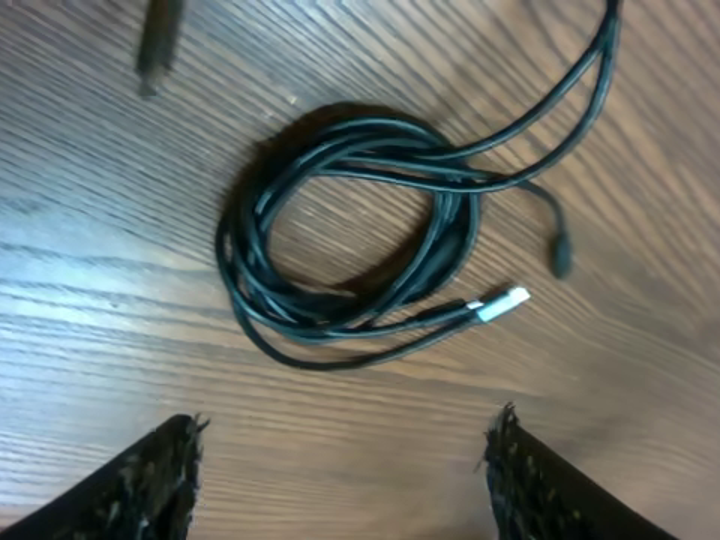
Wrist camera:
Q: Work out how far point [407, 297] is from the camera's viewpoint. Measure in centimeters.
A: Its depth is about 24.0 cm.
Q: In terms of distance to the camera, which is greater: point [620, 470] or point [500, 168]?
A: Point [620, 470] is farther.
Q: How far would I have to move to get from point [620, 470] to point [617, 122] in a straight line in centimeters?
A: Close to 37.6 cm.
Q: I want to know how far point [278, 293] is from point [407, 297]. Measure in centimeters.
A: They're about 6.6 cm apart.
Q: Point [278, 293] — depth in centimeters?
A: The camera is 20.9 cm from point [278, 293].
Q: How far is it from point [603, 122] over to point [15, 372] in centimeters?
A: I get 29.4 cm.
